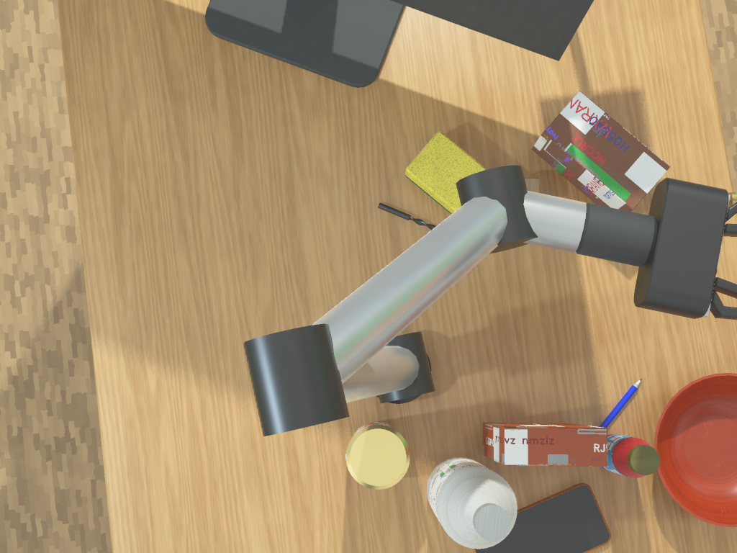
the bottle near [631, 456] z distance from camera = 1036 millimetres
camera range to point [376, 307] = 708 millimetres
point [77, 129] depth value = 1211 millimetres
